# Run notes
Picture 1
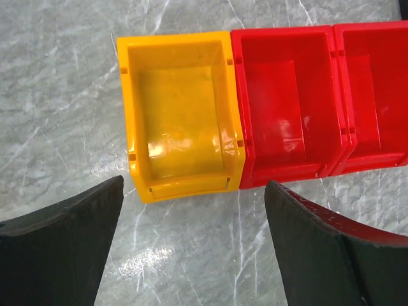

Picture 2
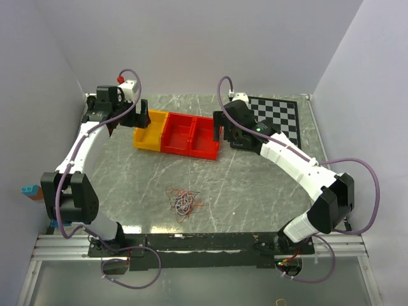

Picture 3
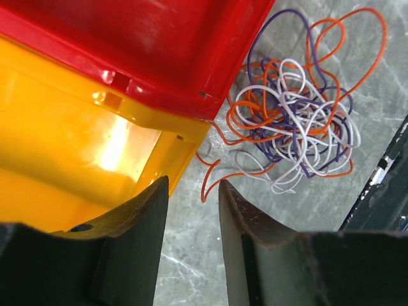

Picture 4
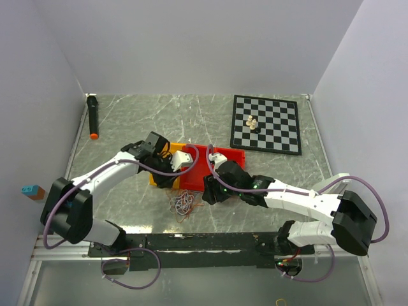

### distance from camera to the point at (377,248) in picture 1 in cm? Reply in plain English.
Estimated at 5.3 cm.

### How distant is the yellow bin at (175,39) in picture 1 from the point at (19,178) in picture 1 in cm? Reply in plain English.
My estimate is 25.8 cm.

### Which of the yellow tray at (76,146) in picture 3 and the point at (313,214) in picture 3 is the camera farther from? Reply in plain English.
The point at (313,214) in picture 3 is deeper.

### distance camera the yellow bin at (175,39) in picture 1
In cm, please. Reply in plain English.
I'd say 26.1 cm.

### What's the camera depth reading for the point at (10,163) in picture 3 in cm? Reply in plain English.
Around 19.3 cm.

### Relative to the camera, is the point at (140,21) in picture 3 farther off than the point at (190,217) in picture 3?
Nope.

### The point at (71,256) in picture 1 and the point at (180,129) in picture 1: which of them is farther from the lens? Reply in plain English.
the point at (180,129) in picture 1

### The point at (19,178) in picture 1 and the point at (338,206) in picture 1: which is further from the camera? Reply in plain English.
The point at (338,206) in picture 1 sits farther back.

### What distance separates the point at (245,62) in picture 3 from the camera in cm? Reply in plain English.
About 18.8 cm from the camera.

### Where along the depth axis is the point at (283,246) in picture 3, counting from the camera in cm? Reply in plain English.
It's roughly 4.0 cm from the lens.

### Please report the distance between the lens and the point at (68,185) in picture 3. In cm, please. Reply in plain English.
I'd estimate 20.4 cm.

